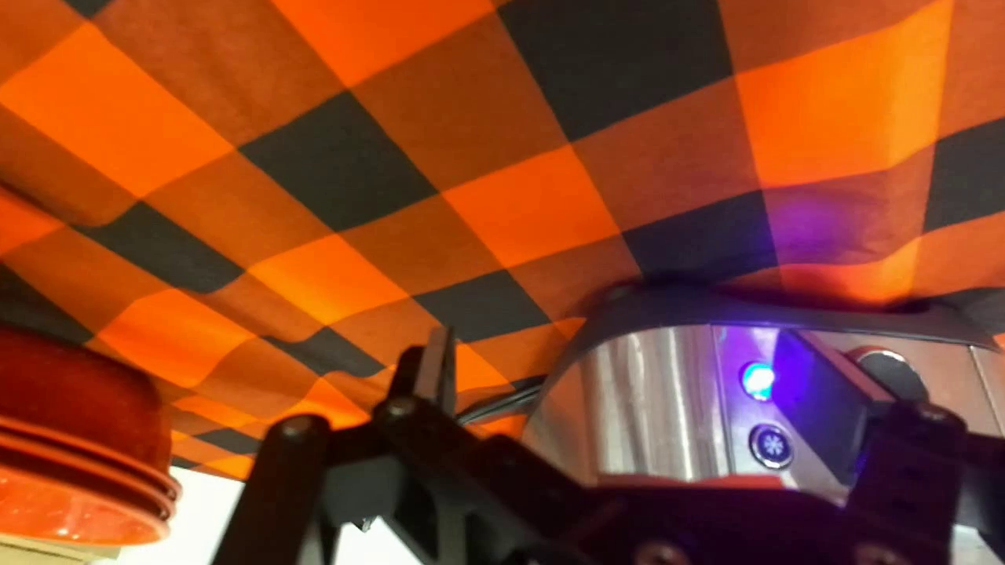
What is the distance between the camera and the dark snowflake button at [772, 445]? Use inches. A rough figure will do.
6 in.
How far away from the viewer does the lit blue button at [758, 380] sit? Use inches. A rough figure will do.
6 in.
